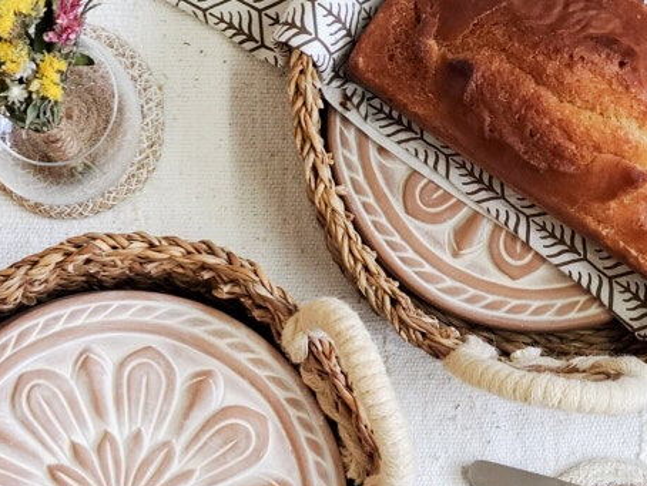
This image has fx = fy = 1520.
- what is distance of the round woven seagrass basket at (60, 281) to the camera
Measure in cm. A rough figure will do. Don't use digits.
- Seventy-two centimetres.
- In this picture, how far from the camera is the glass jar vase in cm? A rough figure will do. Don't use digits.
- Seventy-three centimetres.
